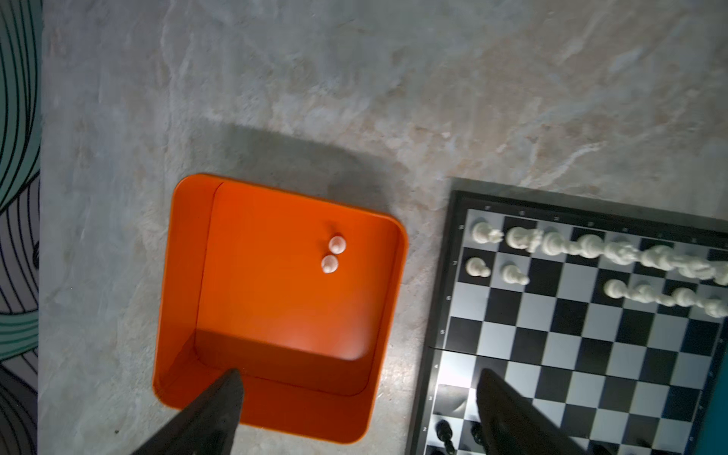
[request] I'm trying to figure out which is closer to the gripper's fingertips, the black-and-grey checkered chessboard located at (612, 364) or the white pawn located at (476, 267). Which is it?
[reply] the white pawn
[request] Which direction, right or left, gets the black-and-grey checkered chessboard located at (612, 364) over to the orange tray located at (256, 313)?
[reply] left
